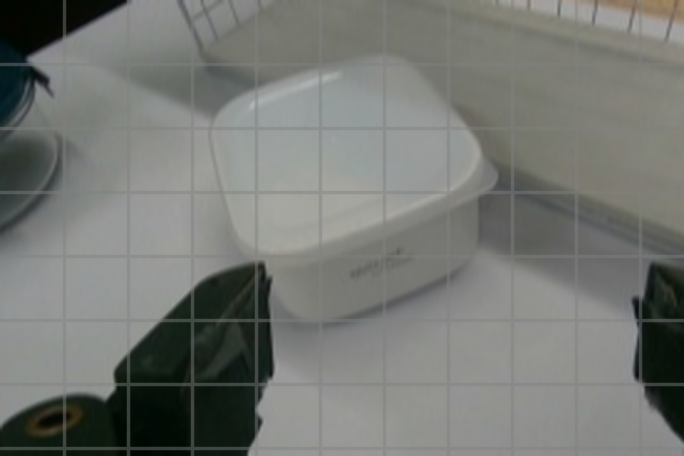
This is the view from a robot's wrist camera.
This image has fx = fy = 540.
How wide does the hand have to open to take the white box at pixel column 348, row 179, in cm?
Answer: Approx. 11.0 cm.
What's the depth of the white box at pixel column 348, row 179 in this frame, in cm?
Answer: Approx. 23.4 cm.
